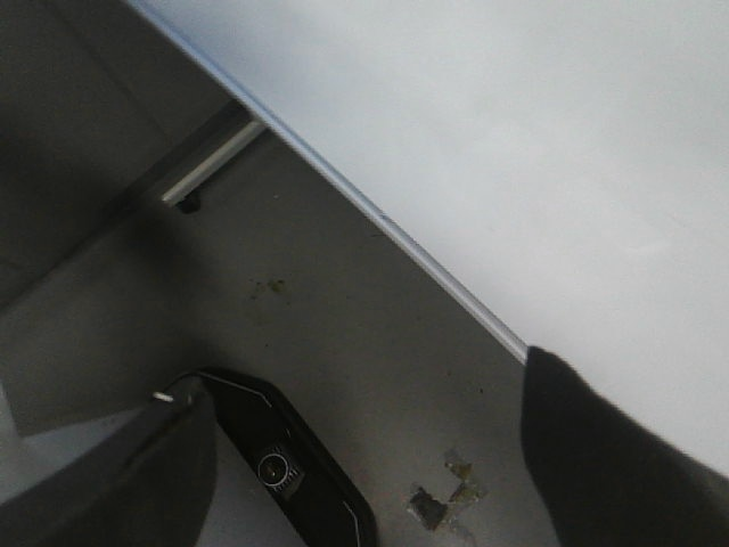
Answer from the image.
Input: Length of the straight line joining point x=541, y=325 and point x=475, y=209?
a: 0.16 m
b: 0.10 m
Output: b
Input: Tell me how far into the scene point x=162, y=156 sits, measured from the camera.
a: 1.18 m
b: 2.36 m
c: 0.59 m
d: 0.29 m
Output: a
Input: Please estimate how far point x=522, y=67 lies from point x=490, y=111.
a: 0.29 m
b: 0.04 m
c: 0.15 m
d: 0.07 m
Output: b
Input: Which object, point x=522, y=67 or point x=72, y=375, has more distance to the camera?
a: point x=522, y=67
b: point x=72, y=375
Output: b
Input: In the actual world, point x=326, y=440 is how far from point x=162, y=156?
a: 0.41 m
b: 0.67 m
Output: b
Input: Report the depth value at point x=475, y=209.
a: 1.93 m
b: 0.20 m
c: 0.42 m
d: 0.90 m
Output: c
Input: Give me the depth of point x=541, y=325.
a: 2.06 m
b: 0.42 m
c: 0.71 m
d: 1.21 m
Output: b
